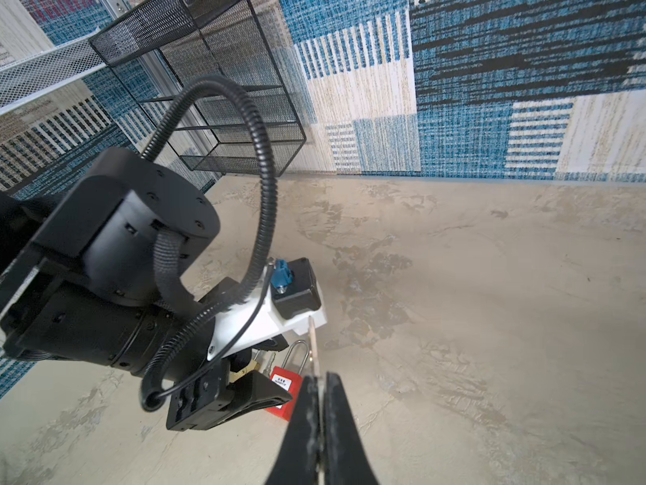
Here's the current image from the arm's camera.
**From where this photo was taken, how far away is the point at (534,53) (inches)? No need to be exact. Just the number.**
14

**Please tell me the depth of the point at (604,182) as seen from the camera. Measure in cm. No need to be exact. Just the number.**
41

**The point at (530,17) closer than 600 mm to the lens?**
Yes.

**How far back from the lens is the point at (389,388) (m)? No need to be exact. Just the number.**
0.31

